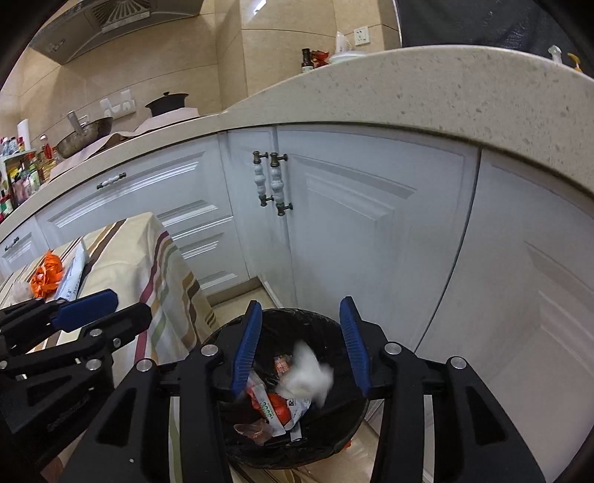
the surface at (180,218) vs the surface at (204,310) nearer camera: The surface at (204,310)
shallower of the surface at (252,407) and the surface at (370,349): The surface at (370,349)
foreground pick, the surface at (127,339) vs the surface at (175,72): The surface at (127,339)
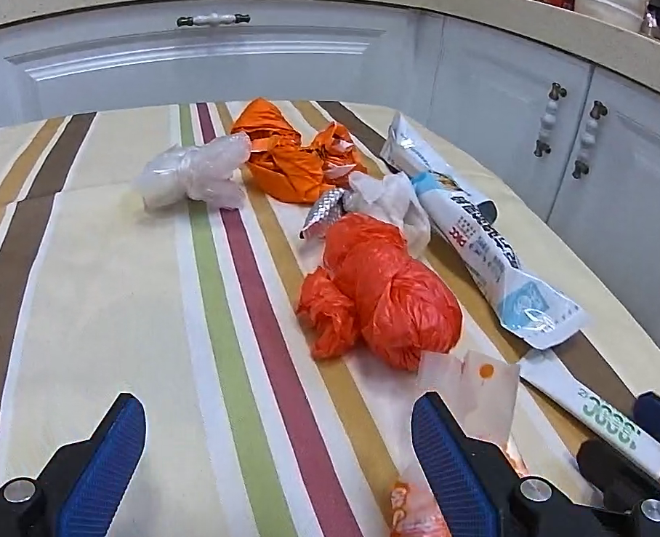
the surface at (50,179) vs the surface at (185,81) nearer camera: The surface at (50,179)
shallower of the surface at (527,336) and the surface at (140,244): The surface at (527,336)
foreground pick, the surface at (284,193) vs the surface at (20,341): The surface at (20,341)
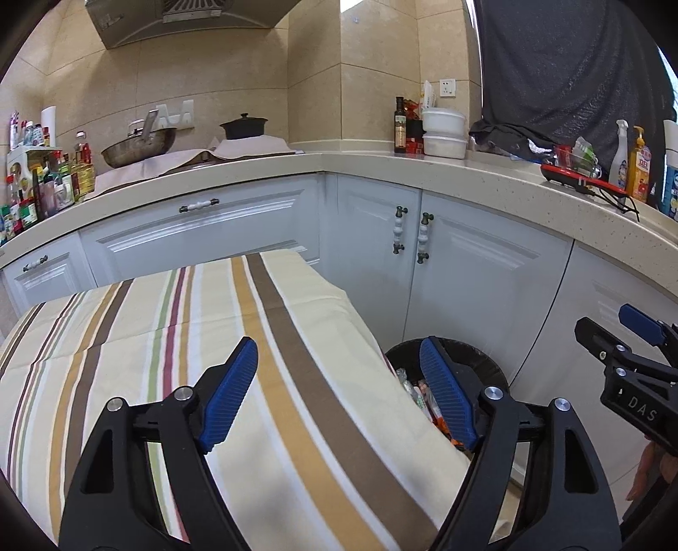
the surface at (467,117) vs the surface at (203,348) nearer camera: The surface at (203,348)
shallower of the surface at (355,338) and the surface at (370,486): The surface at (370,486)
foreground pick, the surface at (343,209) vs the surface at (292,466): The surface at (292,466)
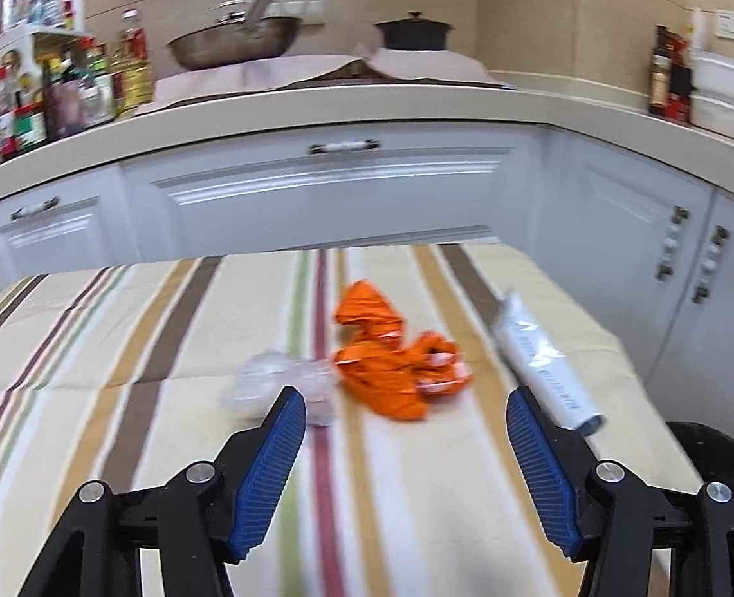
the surface at (612,203) vs the surface at (422,205) nearer camera: The surface at (612,203)
shallower of the surface at (218,254) and the surface at (514,478): The surface at (514,478)
